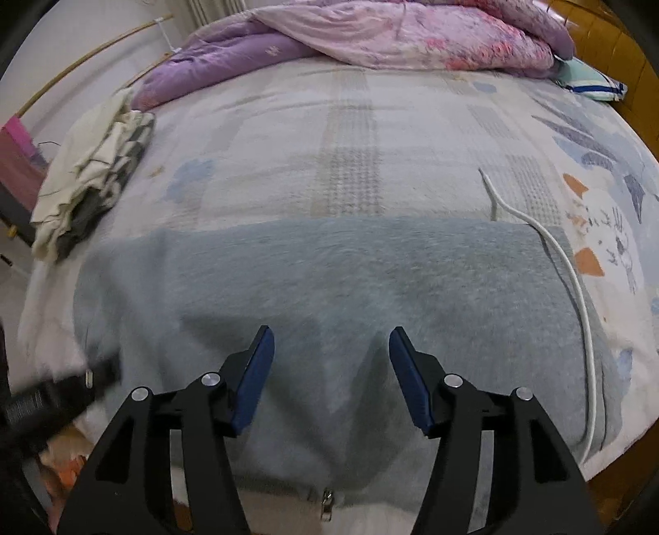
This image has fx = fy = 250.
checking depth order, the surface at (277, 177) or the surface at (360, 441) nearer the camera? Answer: the surface at (360, 441)
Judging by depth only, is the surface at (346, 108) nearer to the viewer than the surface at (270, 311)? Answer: nope
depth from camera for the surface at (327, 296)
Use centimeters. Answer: 15 cm
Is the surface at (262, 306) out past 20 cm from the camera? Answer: nope
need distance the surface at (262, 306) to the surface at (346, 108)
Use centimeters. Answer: 33 cm
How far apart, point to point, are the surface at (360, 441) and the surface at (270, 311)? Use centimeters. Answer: 9 cm
